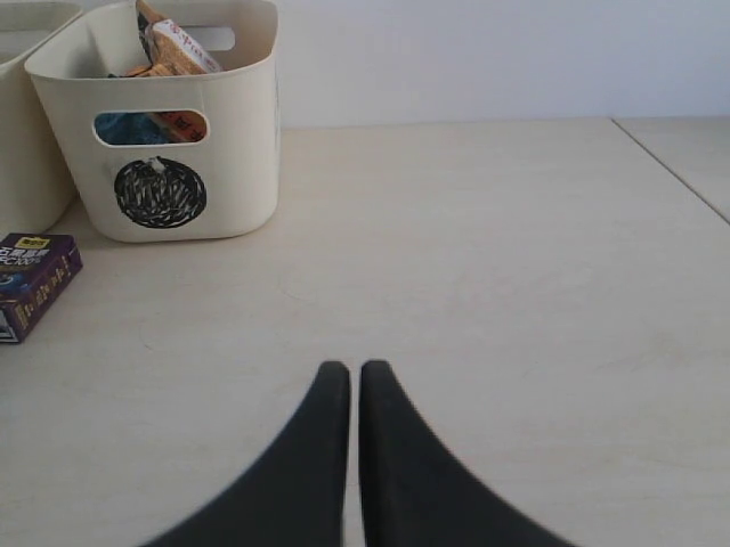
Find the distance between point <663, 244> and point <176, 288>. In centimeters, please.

39.5

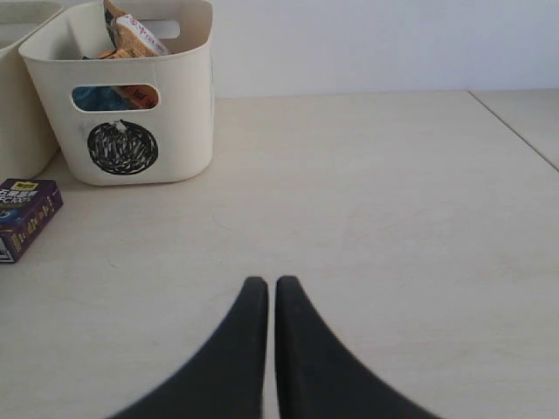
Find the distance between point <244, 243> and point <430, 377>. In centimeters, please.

18.8

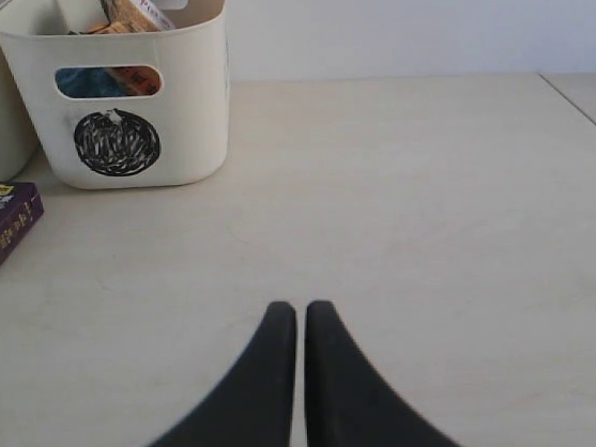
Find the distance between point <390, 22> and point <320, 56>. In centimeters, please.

9.2

